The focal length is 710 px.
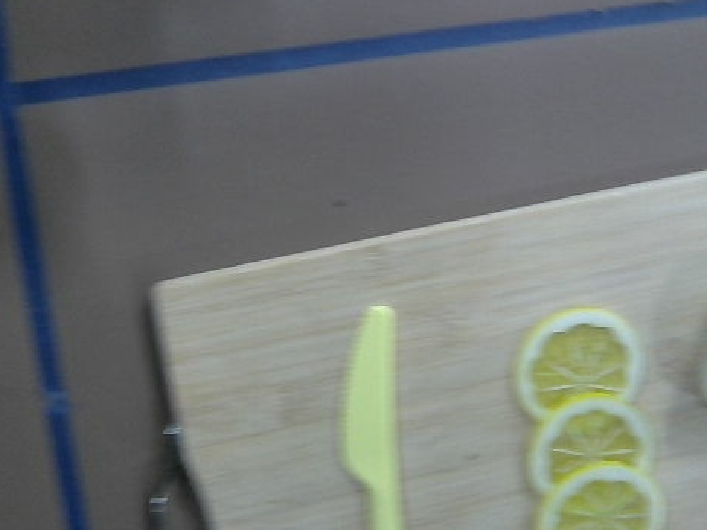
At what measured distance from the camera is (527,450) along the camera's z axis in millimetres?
327

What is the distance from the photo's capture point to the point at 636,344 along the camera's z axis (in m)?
0.33

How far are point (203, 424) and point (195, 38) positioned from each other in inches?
6.68

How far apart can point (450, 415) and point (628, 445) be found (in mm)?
86

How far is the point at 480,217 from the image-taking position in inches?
12.85

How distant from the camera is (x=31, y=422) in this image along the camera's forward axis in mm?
319

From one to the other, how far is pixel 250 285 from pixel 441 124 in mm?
114

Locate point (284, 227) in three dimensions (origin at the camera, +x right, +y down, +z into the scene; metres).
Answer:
(-0.031, -0.017, 0.322)

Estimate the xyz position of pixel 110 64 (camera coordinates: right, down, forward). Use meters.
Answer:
(-0.106, -0.087, 0.310)

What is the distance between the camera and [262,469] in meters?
0.32

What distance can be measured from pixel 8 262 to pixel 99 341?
52 millimetres

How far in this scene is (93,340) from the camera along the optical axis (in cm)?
31.9

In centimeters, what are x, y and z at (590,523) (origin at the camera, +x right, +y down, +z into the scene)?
(11.1, 12.1, 33.2)

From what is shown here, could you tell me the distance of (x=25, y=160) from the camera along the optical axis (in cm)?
31.0

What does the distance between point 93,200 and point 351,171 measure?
114 millimetres

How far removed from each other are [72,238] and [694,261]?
282 mm

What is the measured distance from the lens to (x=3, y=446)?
0.32 meters

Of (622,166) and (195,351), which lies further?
(622,166)

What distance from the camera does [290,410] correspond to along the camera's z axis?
31.7 cm
